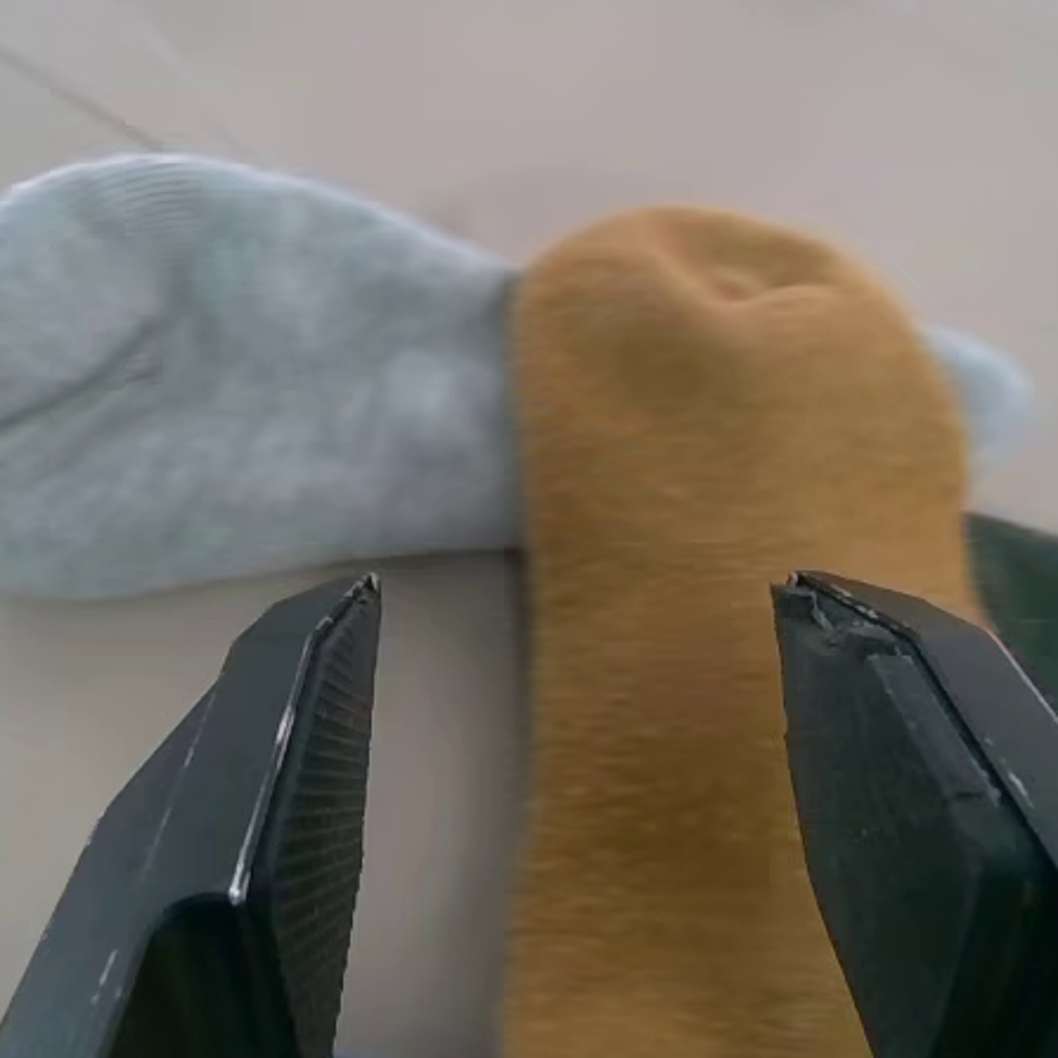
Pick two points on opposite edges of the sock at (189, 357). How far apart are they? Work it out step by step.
Physical size: about 6.1 cm
Endpoints: (186, 160), (194, 582)
Size in the image = sqrt((194 - 186)^2 + (582 - 160)^2) = 422 px
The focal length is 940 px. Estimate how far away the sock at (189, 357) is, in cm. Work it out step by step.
Distance from the camera = focal length * physical size / size in the image = 940 * 6.1 / 422 = 13.6 cm
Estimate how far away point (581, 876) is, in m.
0.107
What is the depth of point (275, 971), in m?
0.060
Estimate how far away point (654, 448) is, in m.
0.132
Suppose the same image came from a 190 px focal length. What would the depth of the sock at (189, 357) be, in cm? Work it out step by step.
Distance from the camera = focal length * physical size / size in the image = 190 * 6.1 / 422 = 2.7 cm
